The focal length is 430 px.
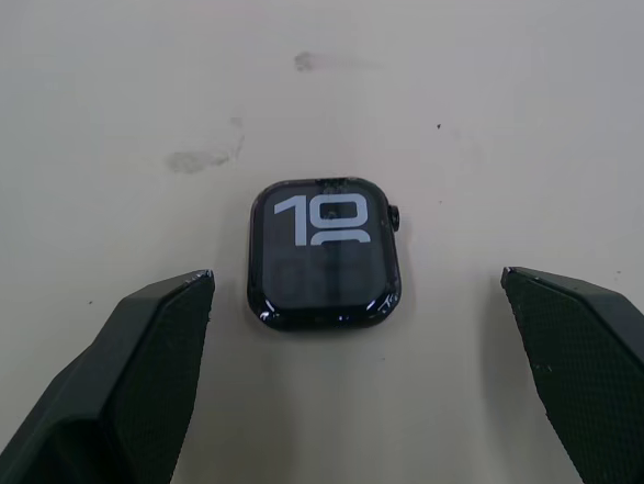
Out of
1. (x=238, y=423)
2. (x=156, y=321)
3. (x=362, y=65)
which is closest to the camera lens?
(x=156, y=321)

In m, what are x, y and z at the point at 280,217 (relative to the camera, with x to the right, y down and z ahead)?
(-0.010, -0.006, 0.105)

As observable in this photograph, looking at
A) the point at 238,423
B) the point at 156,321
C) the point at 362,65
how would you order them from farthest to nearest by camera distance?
the point at 362,65
the point at 238,423
the point at 156,321

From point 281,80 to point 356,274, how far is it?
77mm

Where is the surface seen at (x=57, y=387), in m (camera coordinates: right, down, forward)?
(-0.037, 0.020, 0.060)

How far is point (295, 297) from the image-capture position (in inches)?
3.76

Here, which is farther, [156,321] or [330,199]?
[330,199]

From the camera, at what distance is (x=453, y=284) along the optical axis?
0.11m

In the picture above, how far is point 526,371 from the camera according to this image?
0.322ft

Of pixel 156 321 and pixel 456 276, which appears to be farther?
pixel 456 276

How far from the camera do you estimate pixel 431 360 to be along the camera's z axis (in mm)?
99

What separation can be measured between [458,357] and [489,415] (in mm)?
13

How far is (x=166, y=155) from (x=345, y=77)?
6.2 cm

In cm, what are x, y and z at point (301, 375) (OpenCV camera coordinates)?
(-0.5, 3.0, 9.7)

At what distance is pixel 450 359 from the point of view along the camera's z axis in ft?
0.33

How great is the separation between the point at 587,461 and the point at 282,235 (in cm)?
7.2

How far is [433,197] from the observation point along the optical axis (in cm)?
11.7

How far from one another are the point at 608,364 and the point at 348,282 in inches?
1.94

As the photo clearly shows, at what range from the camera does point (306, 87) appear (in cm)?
14.0

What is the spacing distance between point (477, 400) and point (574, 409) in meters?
0.02

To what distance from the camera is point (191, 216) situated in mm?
118

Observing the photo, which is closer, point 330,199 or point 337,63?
point 330,199

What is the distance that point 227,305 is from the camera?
0.10 metres
